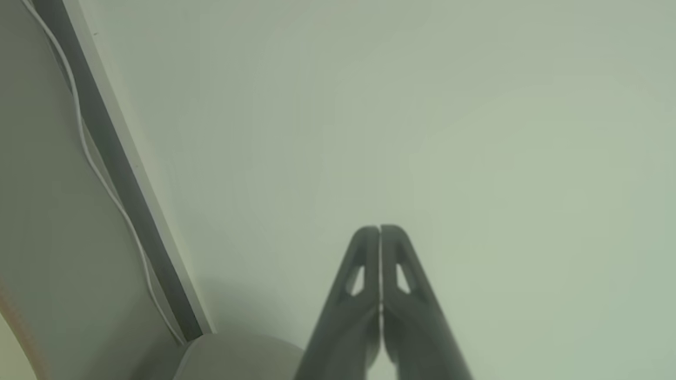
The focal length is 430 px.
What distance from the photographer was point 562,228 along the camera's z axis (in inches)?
27.74

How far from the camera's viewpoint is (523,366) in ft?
2.887

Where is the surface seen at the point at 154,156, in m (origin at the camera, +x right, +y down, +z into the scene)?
(-0.312, -0.058, 0.771)

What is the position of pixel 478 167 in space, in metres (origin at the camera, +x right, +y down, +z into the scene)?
(0.231, -0.038, 0.679)

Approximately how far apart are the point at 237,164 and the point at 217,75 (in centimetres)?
15.2

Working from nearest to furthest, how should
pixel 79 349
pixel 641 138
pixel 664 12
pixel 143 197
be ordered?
1. pixel 664 12
2. pixel 641 138
3. pixel 79 349
4. pixel 143 197

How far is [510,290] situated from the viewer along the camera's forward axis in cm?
78.9

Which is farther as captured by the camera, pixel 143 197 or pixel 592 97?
pixel 143 197

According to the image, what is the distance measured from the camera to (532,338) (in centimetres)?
83.6

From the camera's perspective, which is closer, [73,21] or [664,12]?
[664,12]

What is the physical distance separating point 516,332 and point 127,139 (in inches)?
32.06

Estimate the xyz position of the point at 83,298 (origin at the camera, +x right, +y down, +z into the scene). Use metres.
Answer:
(-0.403, 0.173, 0.709)

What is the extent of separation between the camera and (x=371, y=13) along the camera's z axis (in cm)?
59.4

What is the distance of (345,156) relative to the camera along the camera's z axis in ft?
2.331

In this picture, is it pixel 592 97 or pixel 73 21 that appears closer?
pixel 592 97

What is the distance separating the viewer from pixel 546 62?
1.904 ft

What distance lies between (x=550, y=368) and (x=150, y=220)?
0.878 metres

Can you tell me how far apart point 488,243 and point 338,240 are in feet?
0.909

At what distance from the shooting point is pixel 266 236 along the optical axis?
0.822 meters

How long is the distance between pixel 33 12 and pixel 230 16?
0.285 metres

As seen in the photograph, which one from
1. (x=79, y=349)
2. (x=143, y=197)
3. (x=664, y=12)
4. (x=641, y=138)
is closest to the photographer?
(x=664, y=12)

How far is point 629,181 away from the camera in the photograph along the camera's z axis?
25.25 inches

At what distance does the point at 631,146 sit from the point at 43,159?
88.2 centimetres
